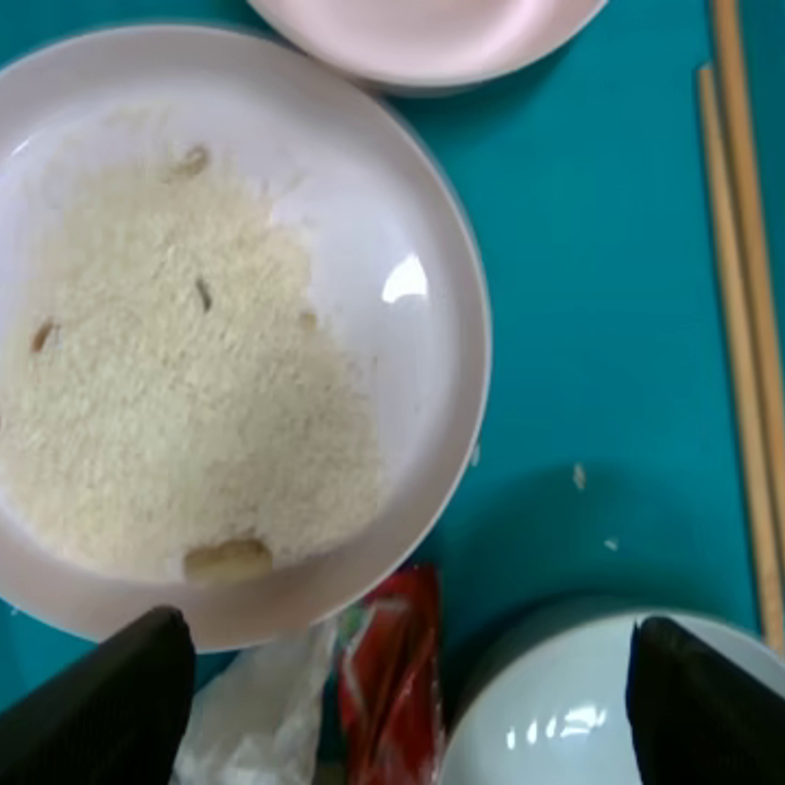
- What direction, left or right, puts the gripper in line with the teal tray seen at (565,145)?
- Right, that's it.
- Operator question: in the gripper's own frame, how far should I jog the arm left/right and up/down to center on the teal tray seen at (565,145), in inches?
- Shift 1.9 in right and 1.7 in up.
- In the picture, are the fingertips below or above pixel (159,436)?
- In the picture, the fingertips are below pixel (159,436).
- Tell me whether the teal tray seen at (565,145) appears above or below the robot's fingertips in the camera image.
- In the camera image, the teal tray seen at (565,145) is above the robot's fingertips.
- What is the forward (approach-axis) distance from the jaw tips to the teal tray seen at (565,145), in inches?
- 6.7 in.
